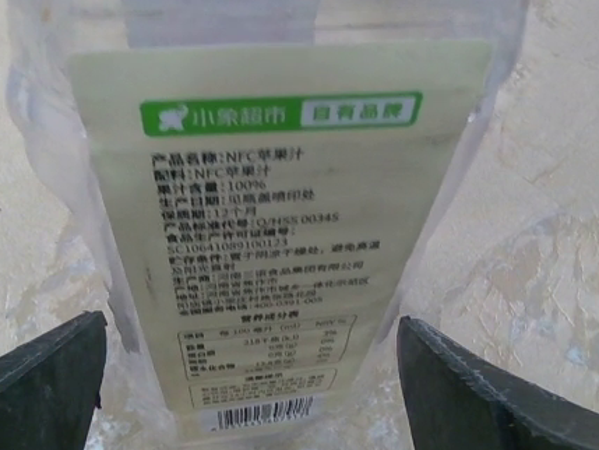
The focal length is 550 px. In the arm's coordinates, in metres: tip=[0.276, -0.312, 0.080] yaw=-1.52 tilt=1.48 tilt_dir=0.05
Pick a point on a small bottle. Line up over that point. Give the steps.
Small bottle: pixel (253, 88)
Spot straight below the gripper: (249, 336)
Error right in the image: about -0.003 m
Error up in the image: about -0.002 m
Image right, in the arm's axes = (cos(yaw), sin(yaw)) = (cos(-1.52), sin(-1.52)) = (0.051, -0.999)
Image up, in the arm's axes = (-sin(yaw), cos(yaw)) = (0.999, 0.051)
Move = error right * image right + error up * image up = -0.003 * (0.051, -0.999) + (-0.002) * (0.999, 0.051) = (-0.002, 0.003) m
New position = tip + move = (0.276, -0.312) + (-0.002, 0.003) = (0.274, -0.309) m
Length of the move = sqrt((-0.002)^2 + 0.003^2) = 0.004 m
Lined up already (within 0.02 m)? 0.004 < 0.02, so yes
